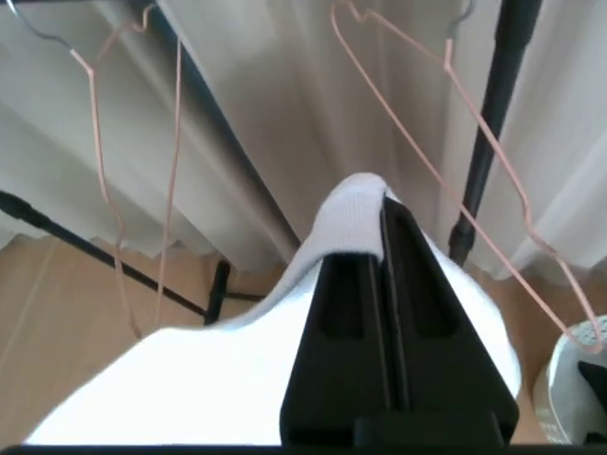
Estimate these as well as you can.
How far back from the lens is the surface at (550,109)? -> 23.5 inches.
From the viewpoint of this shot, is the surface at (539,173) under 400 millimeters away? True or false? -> False.
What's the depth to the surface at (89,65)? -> 26.5 inches.
